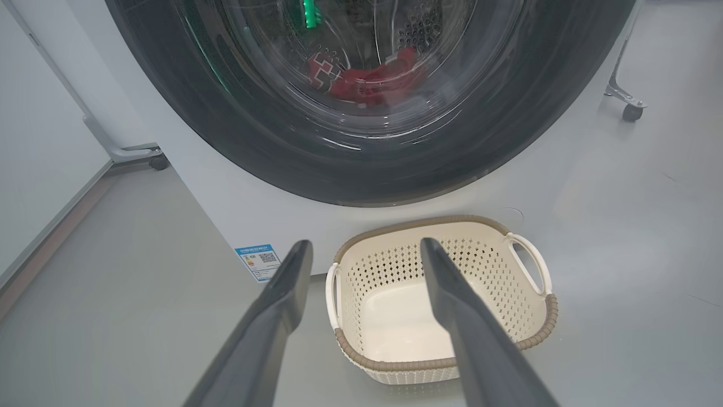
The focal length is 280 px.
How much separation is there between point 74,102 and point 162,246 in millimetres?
661

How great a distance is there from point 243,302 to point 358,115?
391mm

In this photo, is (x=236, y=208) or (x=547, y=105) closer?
(x=547, y=105)

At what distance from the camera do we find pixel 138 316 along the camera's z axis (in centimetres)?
47.8

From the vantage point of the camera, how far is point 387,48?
1.189 feet

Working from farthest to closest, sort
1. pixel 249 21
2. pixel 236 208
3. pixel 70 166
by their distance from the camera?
pixel 70 166 > pixel 236 208 > pixel 249 21

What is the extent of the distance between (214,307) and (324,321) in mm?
202

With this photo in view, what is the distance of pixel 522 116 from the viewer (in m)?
0.315

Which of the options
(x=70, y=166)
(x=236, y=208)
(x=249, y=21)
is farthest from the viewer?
(x=70, y=166)

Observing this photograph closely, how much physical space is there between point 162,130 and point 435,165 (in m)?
0.341

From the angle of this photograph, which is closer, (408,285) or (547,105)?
(547,105)

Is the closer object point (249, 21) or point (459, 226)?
point (249, 21)

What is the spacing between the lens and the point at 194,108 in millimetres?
283

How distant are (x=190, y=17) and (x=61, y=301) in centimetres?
58.8

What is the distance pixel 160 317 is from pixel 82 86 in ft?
2.731

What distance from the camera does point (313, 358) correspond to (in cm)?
44.5

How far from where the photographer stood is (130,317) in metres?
0.476

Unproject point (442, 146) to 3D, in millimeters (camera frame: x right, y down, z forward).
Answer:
(103, -90, 354)

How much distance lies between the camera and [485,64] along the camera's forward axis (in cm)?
31.7

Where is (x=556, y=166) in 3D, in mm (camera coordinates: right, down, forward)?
(284, -73, 396)

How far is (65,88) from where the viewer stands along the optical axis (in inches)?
30.71

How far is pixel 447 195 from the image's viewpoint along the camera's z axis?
42.3 centimetres

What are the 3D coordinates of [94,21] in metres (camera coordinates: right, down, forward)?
(-0.252, -0.183, 0.240)
